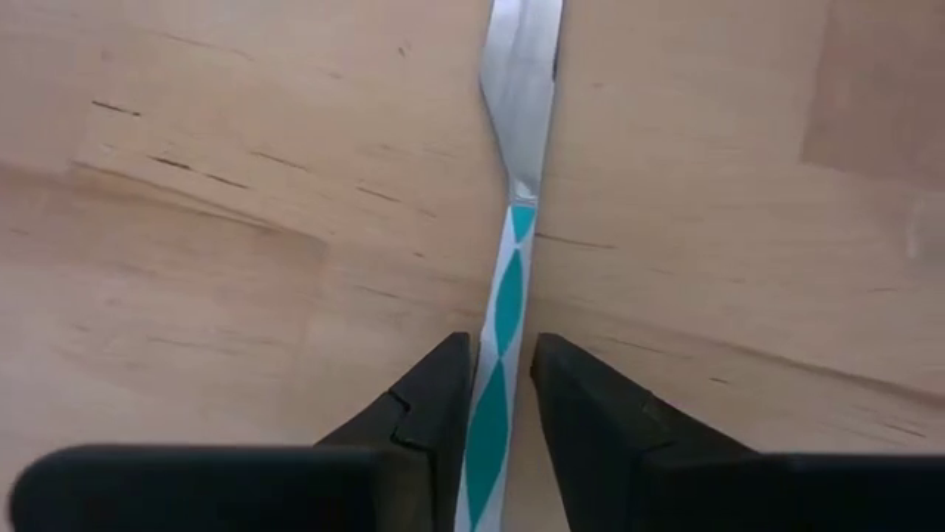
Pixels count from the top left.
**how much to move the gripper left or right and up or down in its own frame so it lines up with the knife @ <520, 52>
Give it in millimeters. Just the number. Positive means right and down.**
(2, -64)

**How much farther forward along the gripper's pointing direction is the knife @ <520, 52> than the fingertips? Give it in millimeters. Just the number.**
28

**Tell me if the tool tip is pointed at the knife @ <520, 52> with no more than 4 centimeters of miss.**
No

